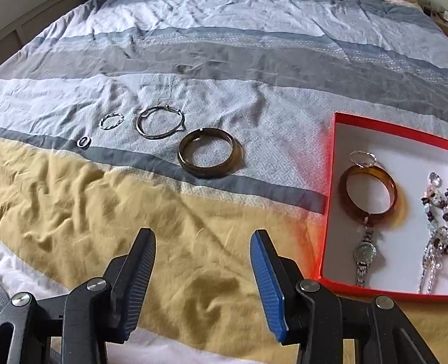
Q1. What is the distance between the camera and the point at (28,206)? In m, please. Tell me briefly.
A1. Approximately 0.283 m.

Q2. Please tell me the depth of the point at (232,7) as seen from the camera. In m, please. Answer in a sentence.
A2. The depth is 0.669 m.

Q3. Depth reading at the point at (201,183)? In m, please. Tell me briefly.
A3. 0.297 m, roughly.

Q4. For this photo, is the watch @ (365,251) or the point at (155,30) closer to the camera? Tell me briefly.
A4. The watch @ (365,251).

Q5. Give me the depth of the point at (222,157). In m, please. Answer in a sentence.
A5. Its depth is about 0.318 m.

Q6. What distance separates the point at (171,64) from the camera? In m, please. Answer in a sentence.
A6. The depth is 0.455 m.

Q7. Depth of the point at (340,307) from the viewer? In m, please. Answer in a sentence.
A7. I'd say 0.071 m.

